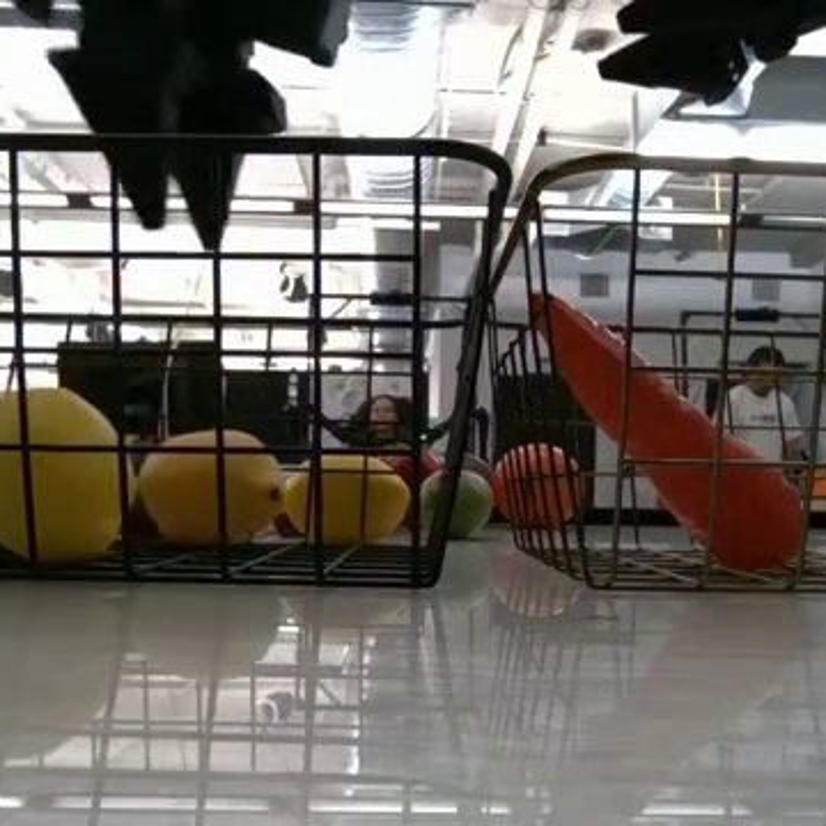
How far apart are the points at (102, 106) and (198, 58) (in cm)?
4.7
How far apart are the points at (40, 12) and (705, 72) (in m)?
0.367
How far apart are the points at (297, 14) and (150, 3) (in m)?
0.078
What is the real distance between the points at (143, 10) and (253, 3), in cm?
5.7
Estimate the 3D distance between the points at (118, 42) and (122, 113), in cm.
3.2
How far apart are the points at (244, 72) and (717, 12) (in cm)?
25.0
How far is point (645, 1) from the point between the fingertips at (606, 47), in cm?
4.1
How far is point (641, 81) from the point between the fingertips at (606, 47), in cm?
4.4
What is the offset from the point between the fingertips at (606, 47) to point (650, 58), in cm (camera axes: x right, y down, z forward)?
3.4, -0.8, 3.1
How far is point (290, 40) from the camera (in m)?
0.364
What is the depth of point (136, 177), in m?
0.331
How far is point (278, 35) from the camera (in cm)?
36.3
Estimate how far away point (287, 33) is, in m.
0.355
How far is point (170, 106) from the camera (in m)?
0.323
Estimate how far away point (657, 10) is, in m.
0.384
